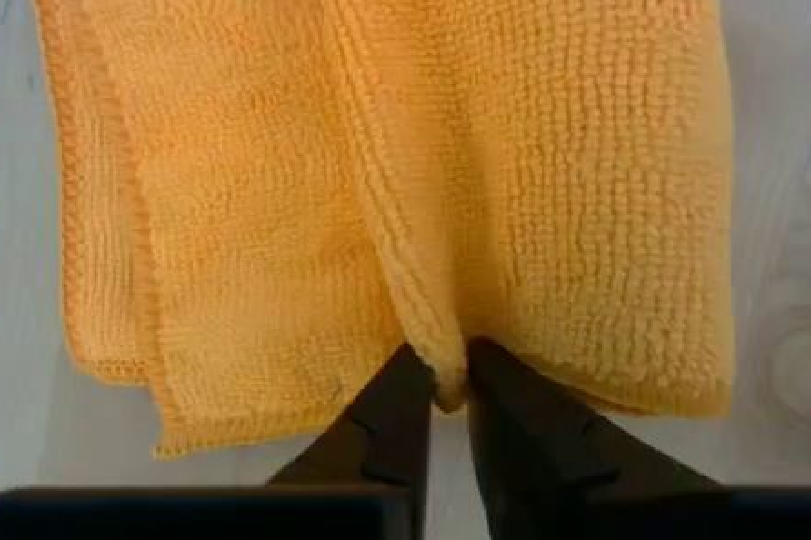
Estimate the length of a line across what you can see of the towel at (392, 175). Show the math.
True size ≈ 12.7 cm
Opposite edges: (62, 200), (727, 150)
Apparent size = √((727 - 62)² + (200 - 150)²) = 667 px
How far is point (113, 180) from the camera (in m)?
0.122
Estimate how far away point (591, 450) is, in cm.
6.5
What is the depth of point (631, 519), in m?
0.045
